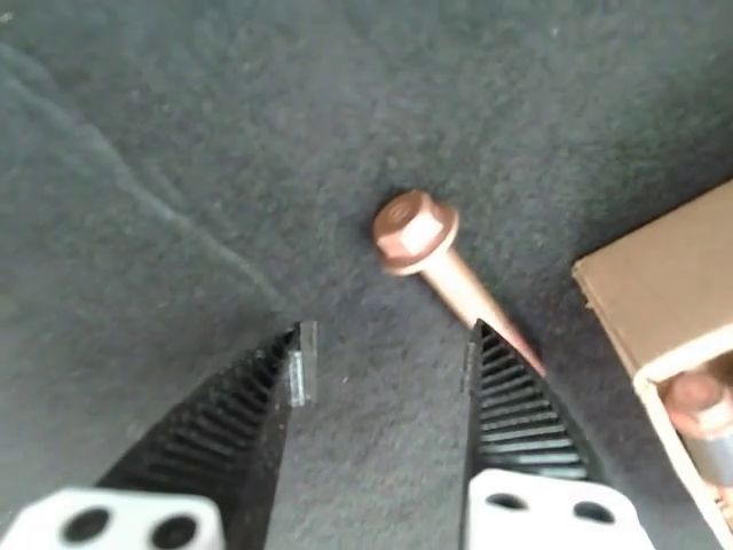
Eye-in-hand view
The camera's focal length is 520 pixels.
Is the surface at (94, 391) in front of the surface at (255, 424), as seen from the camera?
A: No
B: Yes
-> A
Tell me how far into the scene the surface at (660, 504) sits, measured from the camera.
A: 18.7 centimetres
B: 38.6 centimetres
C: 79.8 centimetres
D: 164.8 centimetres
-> A
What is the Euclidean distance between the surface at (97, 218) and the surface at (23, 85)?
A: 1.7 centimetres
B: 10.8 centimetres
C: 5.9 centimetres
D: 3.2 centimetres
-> D
